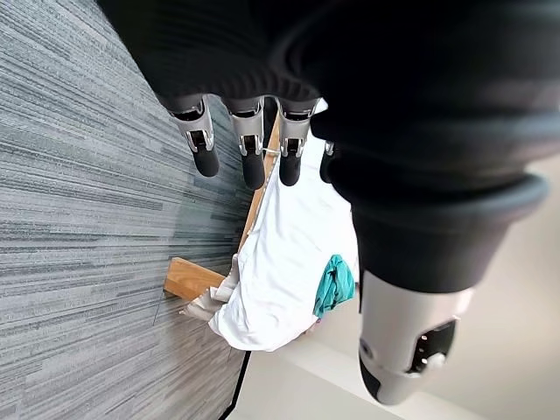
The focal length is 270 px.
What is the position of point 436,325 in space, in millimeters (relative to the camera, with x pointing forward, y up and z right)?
(68, -25, 37)

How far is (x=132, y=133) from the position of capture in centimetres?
79.4

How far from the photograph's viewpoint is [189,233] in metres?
1.08

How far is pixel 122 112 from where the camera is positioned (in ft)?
2.48

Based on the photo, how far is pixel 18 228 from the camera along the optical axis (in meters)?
0.62

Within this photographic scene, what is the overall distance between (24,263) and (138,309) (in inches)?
15.43

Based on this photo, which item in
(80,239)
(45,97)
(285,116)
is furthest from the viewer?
(80,239)

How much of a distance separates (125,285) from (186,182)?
405mm

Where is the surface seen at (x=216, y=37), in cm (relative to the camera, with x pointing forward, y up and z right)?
(6.4, 4.4, -1.6)

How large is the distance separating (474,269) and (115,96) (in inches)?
35.60

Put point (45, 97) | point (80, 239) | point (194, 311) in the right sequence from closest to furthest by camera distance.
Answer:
point (45, 97), point (80, 239), point (194, 311)

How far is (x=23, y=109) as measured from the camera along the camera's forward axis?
0.58 m

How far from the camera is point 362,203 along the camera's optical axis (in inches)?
2.56

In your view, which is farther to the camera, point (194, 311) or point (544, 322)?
point (544, 322)

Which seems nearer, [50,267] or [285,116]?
[285,116]

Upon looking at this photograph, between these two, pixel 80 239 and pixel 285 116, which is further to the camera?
pixel 80 239

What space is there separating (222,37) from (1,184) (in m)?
0.78

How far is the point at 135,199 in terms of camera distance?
85.2 cm

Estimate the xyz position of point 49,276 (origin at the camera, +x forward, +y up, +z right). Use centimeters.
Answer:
(70.3, -13.1, -60.6)

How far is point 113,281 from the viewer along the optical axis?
0.86 m

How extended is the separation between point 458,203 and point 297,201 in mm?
776

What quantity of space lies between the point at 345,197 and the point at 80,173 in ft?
2.77

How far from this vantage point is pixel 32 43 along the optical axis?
0.56m
